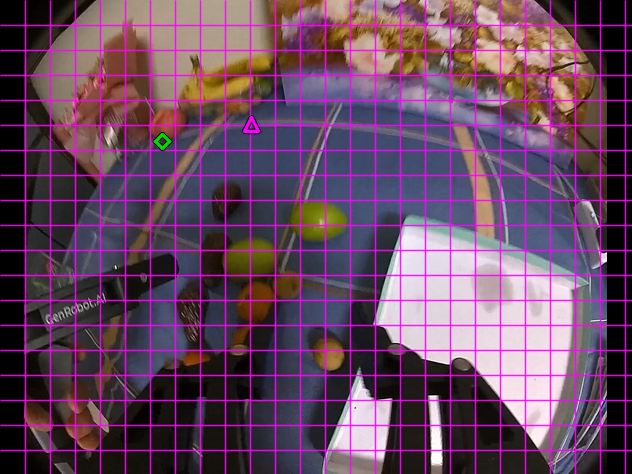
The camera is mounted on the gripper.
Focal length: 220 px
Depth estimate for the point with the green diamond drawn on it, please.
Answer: 36.0 centimeters
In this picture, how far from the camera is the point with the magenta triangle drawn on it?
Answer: 32.6 centimeters
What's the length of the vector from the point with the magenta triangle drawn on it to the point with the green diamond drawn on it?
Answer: 22.9 centimeters
